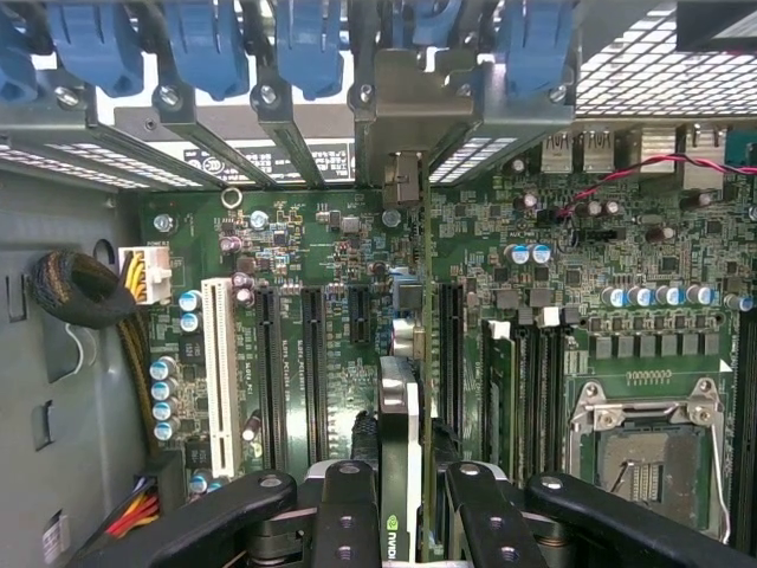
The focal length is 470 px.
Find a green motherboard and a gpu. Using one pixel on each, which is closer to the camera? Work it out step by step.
Green motherboard: pixel (343, 255), depth ≈ 20.8 cm
Gpu: pixel (399, 473), depth ≈ 13.3 cm
Comparison: 13.3 < 20.8
Closer: gpu
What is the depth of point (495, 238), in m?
0.210
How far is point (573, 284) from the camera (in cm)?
21.3
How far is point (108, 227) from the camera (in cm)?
18.9
